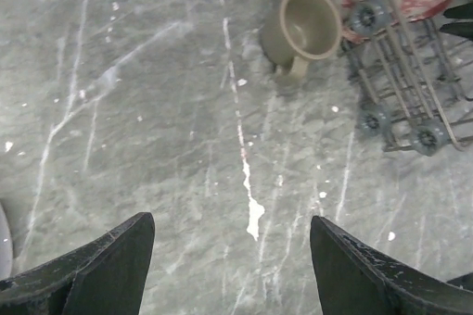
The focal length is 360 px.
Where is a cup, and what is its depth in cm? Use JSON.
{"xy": [300, 34], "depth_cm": 36.7}
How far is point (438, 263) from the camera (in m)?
0.44
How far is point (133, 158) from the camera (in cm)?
30.5
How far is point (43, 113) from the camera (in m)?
0.28
